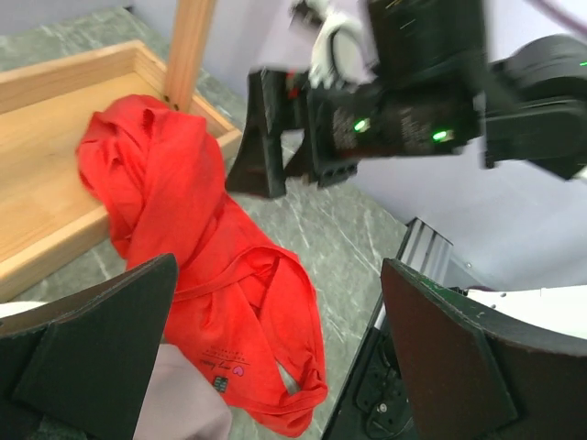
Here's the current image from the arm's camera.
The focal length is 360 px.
**Question:** Let me know the depth of the surface at 314,214. Use a full sentence.
**Answer:** The distance between the lens and the surface at 314,214 is 60.9 cm.

**Question:** The surface at 267,292 and the surface at 576,207: which of them is farther from the lens? Use a full sentence.
**Answer:** When the surface at 267,292 and the surface at 576,207 are compared by camera distance, the farther is the surface at 576,207.

**Question:** Which object lies further away from the lens, the surface at 192,164 or the surface at 221,41? Use a full sentence.
**Answer:** Seen from the camera, of the surface at 192,164 and the surface at 221,41 the further one is the surface at 221,41.

**Question:** Give the range difference of the surface at 576,231 relative to the surface at 238,384. Use a full sentence.
**Answer:** The offset in depth of the surface at 576,231 relative to the surface at 238,384 is 18.3 cm.

